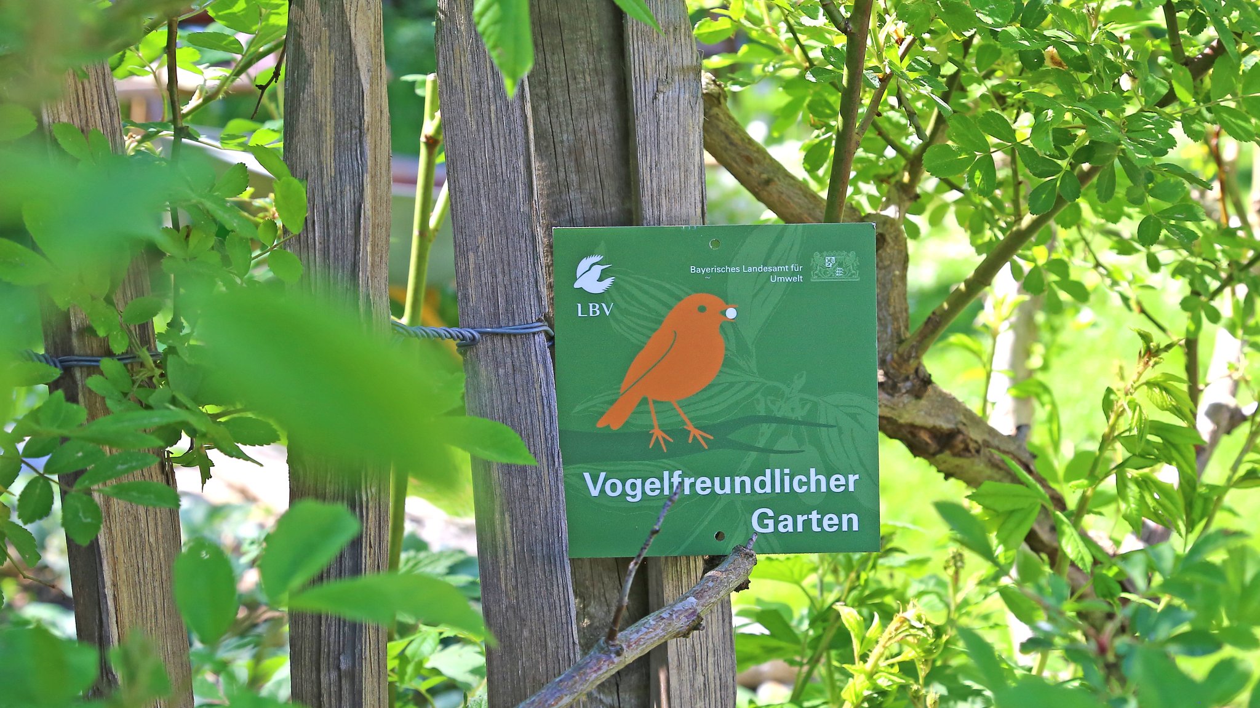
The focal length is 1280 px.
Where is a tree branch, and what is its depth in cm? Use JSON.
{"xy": [977, 281], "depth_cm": 94.5}
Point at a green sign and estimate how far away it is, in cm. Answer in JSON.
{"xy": [717, 388], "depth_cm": 73.4}
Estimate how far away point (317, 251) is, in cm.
67.3
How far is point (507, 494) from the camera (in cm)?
70.9
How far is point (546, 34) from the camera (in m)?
0.75
